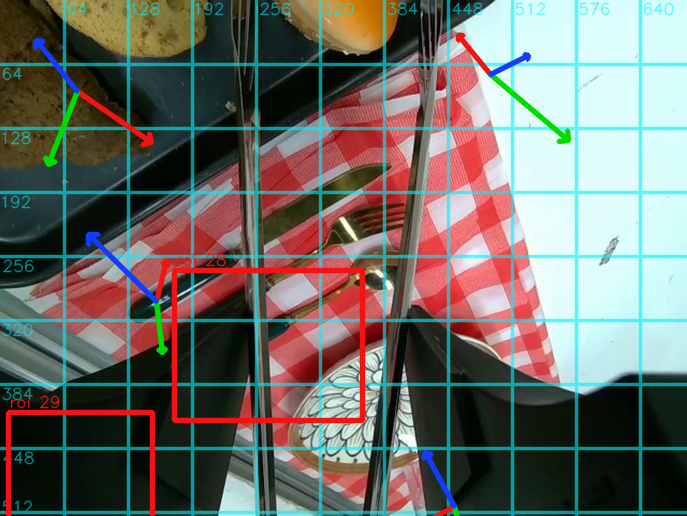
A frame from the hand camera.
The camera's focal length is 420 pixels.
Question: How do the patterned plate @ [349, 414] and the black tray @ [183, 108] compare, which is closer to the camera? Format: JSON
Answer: {"answer": "black tray"}

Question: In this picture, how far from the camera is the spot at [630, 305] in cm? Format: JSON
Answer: {"answer_cm": 44.4}

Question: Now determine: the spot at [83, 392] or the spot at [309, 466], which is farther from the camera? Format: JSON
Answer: {"answer": "spot at [309, 466]"}

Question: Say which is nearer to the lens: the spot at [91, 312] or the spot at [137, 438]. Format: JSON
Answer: {"answer": "spot at [137, 438]"}

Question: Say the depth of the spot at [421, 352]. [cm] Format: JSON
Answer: {"answer_cm": 10.8}

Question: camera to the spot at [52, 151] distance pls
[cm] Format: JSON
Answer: {"answer_cm": 18.0}

